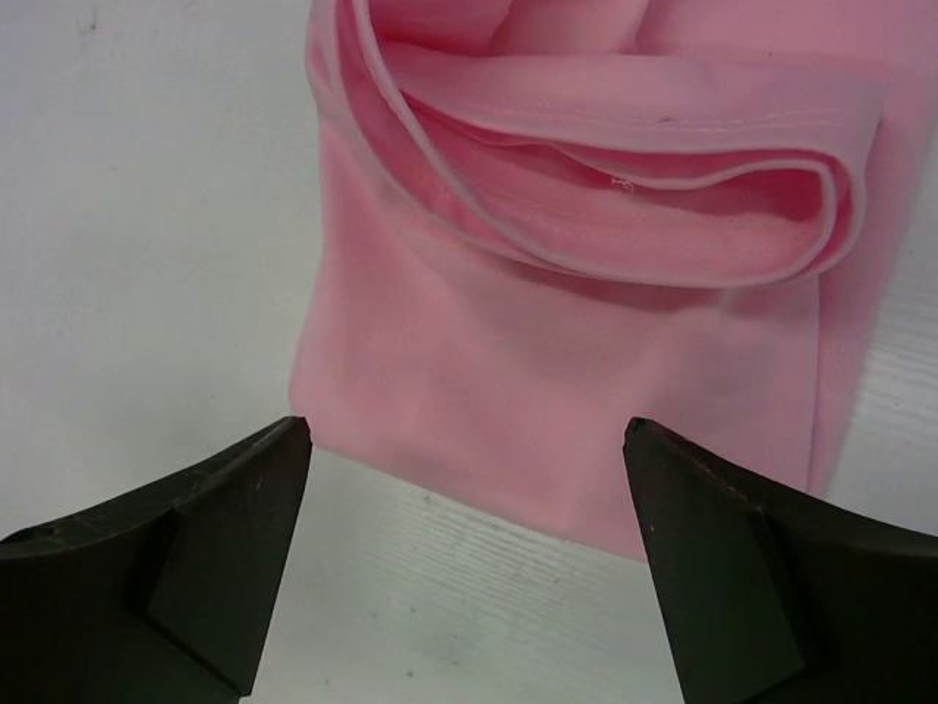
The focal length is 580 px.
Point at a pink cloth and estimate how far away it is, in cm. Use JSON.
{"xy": [597, 204], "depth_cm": 14.9}
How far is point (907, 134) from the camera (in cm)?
14.6
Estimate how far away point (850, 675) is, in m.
0.063
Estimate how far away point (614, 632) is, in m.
0.185
